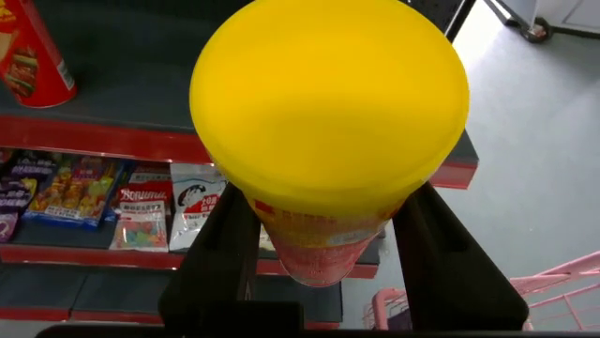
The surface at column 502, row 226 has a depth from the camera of 156.4 cm.
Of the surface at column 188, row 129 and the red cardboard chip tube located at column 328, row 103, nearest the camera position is the red cardboard chip tube located at column 328, row 103.
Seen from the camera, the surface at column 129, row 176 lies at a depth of 81.5 cm.
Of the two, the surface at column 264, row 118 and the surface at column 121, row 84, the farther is the surface at column 121, row 84.
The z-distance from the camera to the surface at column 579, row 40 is 279.6 cm.
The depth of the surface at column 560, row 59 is 263.5 cm.
